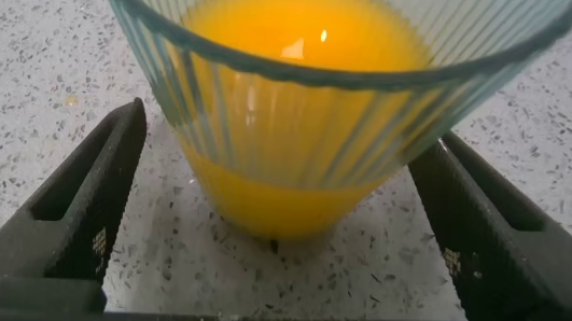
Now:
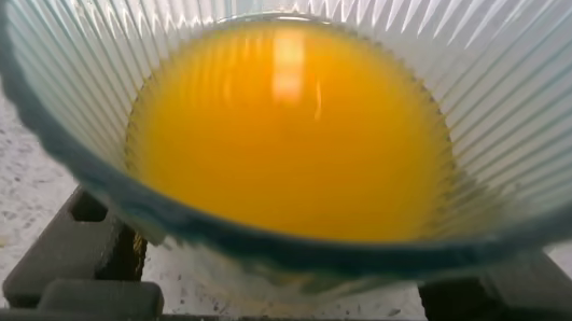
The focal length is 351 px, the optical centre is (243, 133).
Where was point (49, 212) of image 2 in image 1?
[19, 139]
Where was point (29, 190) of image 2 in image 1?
out of view
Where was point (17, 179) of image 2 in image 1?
out of view
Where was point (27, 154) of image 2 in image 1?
out of view
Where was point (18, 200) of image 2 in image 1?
out of view
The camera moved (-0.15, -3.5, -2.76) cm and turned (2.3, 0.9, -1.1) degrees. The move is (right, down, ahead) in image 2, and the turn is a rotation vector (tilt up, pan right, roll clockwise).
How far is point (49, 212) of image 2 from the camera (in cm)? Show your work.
In image 1: (19, 139)
Lens distortion: small
With the camera's turn undone = (19, 139) rotated by (-2.3, -0.9, 1.1) degrees = (11, 149)
Shift in y = 149 - 212 = -63 px
Pixels from centre = 149 - 133 = 16 px
Depth = (focal length * move down - pixels from centre * move ahead) / shift = (351 * (-3.5) - 16 * (-2.76)) / (-63) = (-1228.5 - (-44.16)) / (-63) = -1184.34 / (-63) = 18.8 cm
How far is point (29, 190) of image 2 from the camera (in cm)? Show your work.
In image 1: out of view, so can't triangulate
Estimated depth: about 19.1 cm
